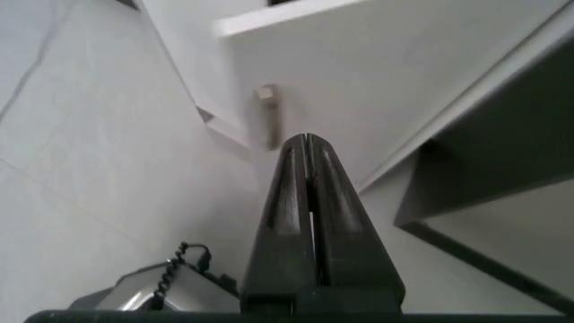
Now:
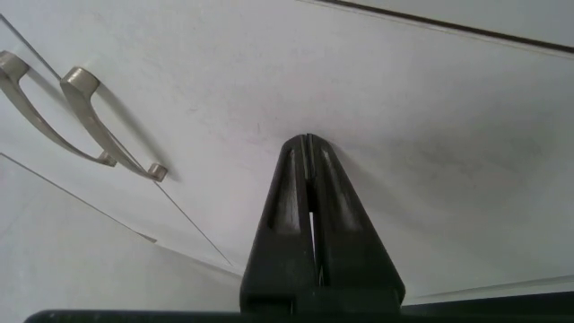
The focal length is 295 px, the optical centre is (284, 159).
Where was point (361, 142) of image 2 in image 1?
out of view
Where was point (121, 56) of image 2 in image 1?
out of view
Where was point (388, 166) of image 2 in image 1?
out of view
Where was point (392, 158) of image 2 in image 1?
out of view
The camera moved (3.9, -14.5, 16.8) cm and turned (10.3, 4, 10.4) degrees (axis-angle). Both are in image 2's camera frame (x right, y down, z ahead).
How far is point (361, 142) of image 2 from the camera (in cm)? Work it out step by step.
In image 1: out of view, so can't triangulate
Estimated depth: about 14.9 cm
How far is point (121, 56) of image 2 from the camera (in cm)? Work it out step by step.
In image 1: out of view, so can't triangulate
Estimated depth: about 16.7 cm
